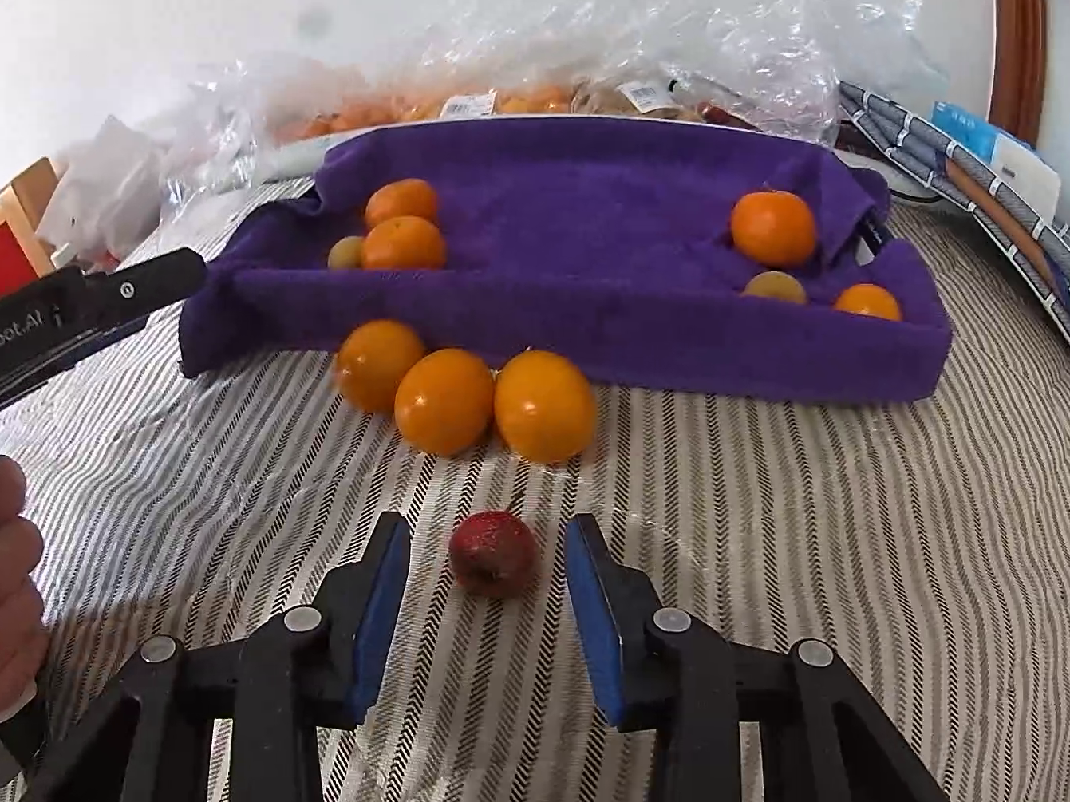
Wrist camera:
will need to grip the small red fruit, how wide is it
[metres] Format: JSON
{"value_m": 0.024}
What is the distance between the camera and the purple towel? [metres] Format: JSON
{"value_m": 0.245}
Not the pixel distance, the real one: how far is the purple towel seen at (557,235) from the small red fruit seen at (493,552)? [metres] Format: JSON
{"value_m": 0.179}
